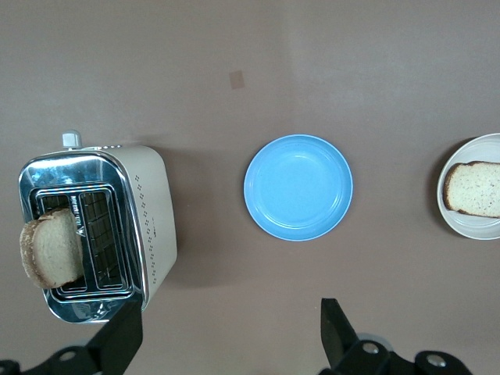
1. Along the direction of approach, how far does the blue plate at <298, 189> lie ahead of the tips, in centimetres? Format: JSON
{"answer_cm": 40.9}
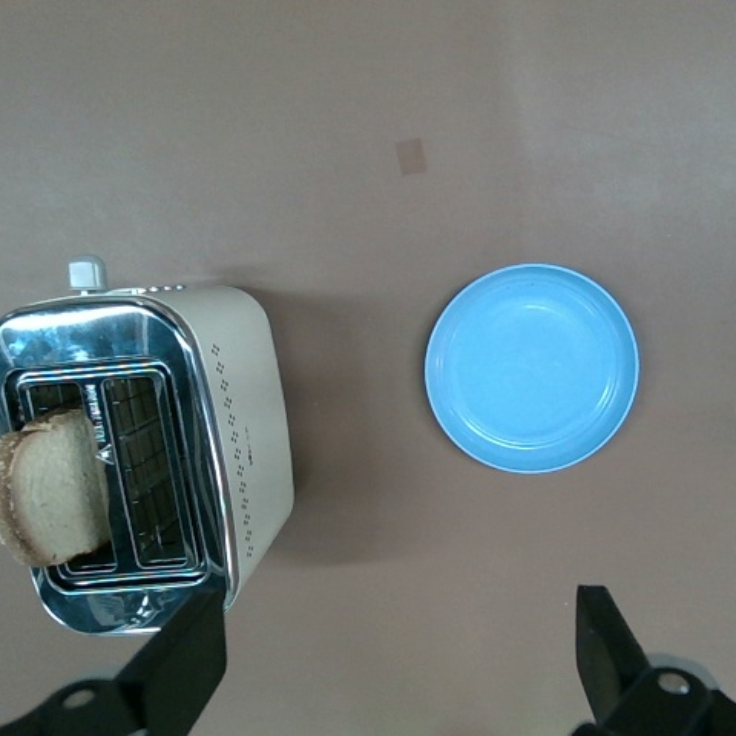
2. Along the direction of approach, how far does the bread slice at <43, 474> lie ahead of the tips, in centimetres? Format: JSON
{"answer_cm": 22.1}
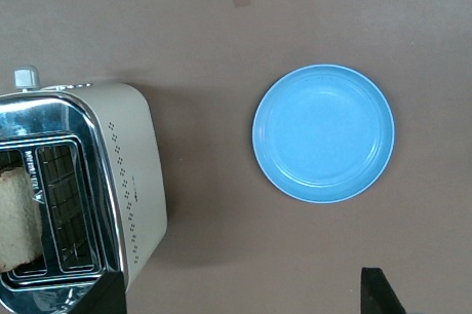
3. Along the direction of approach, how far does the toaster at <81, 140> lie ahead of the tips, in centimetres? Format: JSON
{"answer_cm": 23.9}
